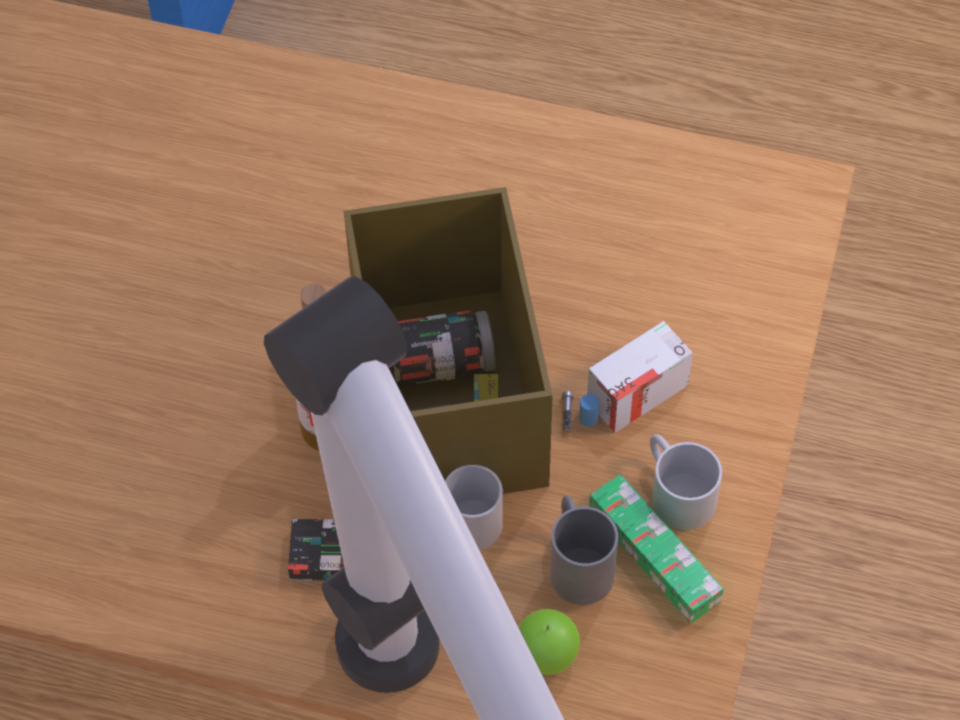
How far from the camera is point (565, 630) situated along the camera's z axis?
8.440ft

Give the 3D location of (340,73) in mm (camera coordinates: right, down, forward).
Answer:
(-193, -397, 3091)

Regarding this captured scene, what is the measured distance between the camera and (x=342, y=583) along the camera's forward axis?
2465 millimetres

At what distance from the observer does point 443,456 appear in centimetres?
263.6

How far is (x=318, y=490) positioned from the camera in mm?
2746

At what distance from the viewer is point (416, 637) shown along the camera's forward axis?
2.60 meters

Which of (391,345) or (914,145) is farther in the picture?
(914,145)

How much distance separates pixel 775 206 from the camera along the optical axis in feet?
9.73

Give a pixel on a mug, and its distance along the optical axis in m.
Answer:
(478,502), 2.731 m

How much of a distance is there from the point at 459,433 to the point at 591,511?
0.18 metres

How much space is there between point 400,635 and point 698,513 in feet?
1.32

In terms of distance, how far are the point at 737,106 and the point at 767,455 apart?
1588 mm

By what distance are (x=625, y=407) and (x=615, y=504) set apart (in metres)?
0.13

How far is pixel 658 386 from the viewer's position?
276.3 centimetres

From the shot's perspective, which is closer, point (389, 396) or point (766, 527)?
point (389, 396)

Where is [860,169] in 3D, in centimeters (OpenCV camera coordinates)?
(70.8, -35.4, 415.0)

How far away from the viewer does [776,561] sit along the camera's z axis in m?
3.73

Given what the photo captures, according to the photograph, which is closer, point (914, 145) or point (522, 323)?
point (522, 323)
